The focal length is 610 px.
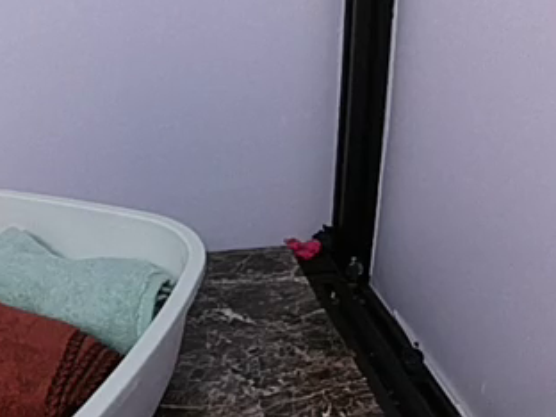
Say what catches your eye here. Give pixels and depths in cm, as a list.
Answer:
- pale green roll [72, 287]: 30.2 cm

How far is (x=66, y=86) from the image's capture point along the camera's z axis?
446 millimetres

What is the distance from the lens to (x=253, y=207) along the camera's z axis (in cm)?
52.3

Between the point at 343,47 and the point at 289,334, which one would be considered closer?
the point at 289,334

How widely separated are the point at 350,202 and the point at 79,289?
0.905 feet

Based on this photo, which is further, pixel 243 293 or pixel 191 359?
pixel 243 293

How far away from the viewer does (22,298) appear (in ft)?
1.001

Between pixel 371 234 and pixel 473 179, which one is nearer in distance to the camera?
pixel 473 179

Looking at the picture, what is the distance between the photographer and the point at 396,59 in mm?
463

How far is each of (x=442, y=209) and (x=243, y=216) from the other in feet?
0.604

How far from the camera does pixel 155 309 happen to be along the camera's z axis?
295 millimetres

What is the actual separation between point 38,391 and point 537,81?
280mm

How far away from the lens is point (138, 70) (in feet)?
1.497

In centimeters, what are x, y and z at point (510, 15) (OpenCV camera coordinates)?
(12.7, -10.9, 31.1)

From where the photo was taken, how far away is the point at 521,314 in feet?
1.041

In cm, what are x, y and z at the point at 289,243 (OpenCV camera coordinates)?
(1.0, 2.9, 51.2)

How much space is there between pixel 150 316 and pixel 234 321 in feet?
0.365

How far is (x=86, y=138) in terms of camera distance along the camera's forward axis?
0.464m
